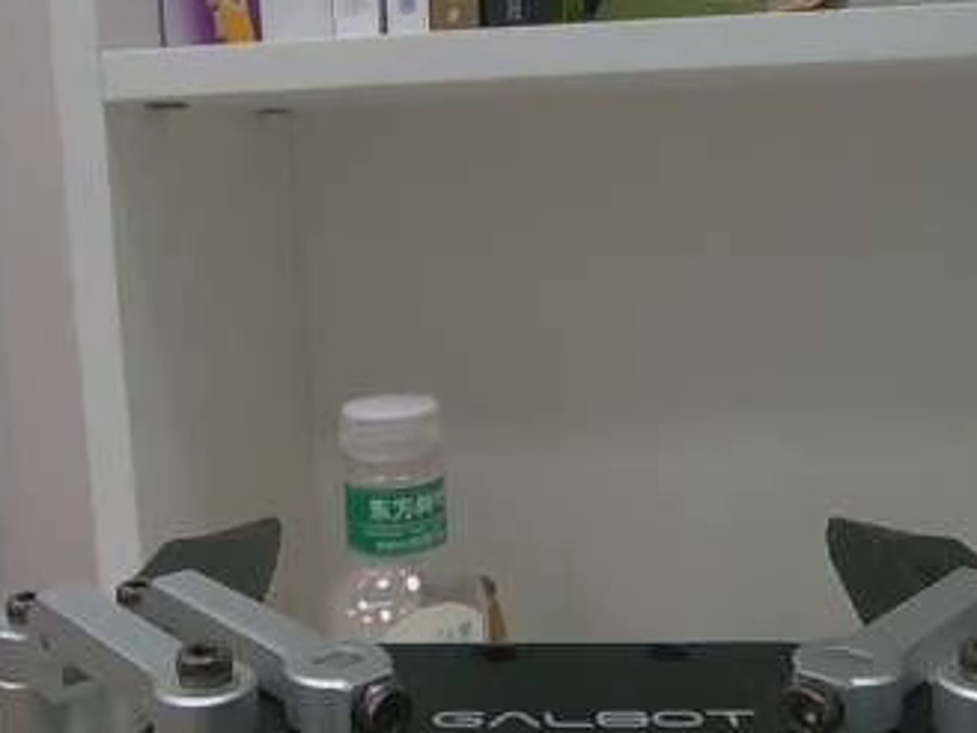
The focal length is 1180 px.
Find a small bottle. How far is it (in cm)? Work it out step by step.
Location: (394, 511)
Edge pixels: (344, 514), (448, 520)
Size in pixels = sqrt((448 - 344)**2 + (520 - 514)**2) = 104 px
Physical size ~ 4.1 cm
Depth = focal length * physical size / size in pixels = 1180 * 4.1 / 104 = 46.5 cm
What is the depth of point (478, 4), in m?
0.464
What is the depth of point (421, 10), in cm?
46.5
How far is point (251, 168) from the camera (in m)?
0.593
